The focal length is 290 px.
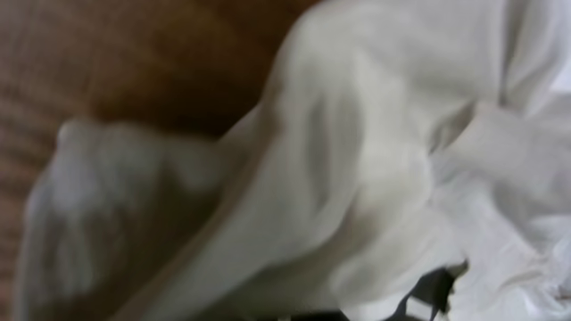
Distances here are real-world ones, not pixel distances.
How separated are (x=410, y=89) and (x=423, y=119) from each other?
16mm

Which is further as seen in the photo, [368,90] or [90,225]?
[368,90]

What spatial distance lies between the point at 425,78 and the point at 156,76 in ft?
0.317

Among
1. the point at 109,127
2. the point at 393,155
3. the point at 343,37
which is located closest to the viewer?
the point at 109,127

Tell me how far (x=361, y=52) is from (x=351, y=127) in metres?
0.025

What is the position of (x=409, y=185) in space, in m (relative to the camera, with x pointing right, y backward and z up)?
(0.053, -0.123, -0.010)

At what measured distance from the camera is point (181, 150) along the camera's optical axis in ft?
0.252

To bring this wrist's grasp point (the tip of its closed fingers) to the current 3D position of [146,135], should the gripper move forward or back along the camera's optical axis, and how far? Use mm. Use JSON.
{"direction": "back", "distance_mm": 24}

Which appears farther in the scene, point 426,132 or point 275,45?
point 426,132

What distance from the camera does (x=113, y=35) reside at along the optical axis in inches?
2.33

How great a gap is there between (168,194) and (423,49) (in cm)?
10.0

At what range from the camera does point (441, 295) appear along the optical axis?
0.161 meters

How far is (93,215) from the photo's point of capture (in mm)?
71

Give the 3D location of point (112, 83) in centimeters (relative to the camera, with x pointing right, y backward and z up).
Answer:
(-3.7, -6.2, 1.7)

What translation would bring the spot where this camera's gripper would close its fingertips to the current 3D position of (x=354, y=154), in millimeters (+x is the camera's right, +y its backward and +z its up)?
(25, -7, 36)

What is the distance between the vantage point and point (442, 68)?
0.372ft

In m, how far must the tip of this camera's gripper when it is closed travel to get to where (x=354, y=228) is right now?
0.033

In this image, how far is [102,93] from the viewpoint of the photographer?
0.201 feet

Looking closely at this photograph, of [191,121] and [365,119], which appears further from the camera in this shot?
[365,119]

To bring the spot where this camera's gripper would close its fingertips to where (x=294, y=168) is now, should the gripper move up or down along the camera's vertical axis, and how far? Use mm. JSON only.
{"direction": "up", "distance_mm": 32}

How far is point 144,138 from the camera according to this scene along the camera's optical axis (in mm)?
72

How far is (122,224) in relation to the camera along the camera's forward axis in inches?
2.96

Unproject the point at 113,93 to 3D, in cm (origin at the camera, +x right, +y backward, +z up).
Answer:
(-3.7, -6.2, 1.5)

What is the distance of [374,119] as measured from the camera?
104 millimetres

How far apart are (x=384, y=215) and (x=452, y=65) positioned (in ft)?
0.216

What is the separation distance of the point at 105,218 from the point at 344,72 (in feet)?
0.261

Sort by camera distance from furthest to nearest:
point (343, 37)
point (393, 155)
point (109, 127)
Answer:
point (393, 155) → point (343, 37) → point (109, 127)
